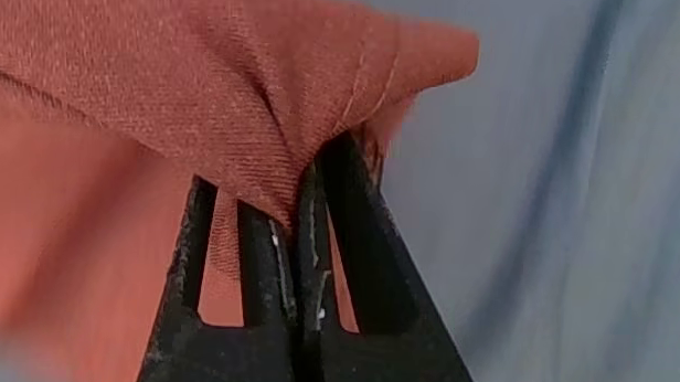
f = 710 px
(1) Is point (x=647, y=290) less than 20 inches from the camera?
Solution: yes
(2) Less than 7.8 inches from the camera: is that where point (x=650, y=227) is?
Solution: no
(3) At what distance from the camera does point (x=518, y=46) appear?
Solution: Roughly 10.8 inches.
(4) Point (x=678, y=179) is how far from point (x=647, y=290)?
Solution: It comes to 1.7 inches.
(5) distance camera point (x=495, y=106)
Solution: Looks like 10.9 inches.
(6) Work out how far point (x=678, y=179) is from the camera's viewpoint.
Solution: Roughly 11.1 inches from the viewpoint.
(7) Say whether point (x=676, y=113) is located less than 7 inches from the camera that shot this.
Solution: no
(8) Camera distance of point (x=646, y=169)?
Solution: The depth is 11.1 inches.
